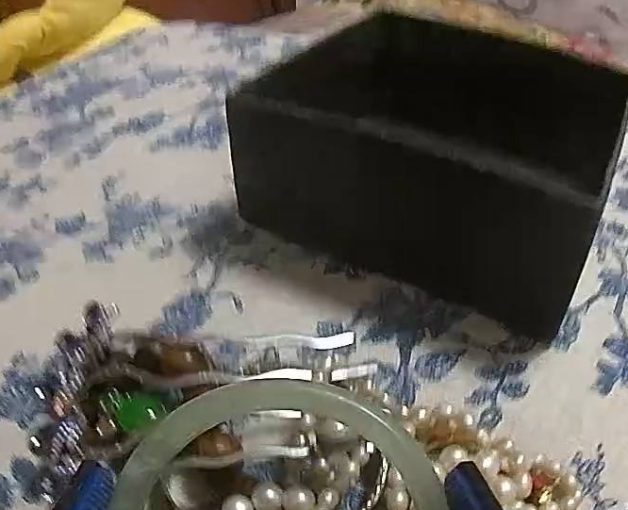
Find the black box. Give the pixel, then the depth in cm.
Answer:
(422, 189), 17.3 cm

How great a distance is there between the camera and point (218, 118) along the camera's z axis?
0.30 metres

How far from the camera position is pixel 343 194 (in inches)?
7.55

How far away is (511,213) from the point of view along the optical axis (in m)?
0.16

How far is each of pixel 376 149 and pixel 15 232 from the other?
16.5 centimetres

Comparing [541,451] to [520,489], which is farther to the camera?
[541,451]

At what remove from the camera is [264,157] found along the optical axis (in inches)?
7.92

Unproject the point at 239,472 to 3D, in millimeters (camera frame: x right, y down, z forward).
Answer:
(-18, 53, 135)

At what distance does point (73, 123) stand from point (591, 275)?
0.28 metres

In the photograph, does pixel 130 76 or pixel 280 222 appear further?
pixel 130 76

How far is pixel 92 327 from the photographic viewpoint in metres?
0.15

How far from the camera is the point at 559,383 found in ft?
0.55

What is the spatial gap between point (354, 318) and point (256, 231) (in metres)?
0.06

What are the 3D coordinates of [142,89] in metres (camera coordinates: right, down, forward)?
(-0.105, -0.106, 0.343)

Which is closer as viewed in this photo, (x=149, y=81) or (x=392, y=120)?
(x=392, y=120)

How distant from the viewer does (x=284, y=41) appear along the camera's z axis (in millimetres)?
392

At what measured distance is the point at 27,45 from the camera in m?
0.57

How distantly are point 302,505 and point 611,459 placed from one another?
0.307ft
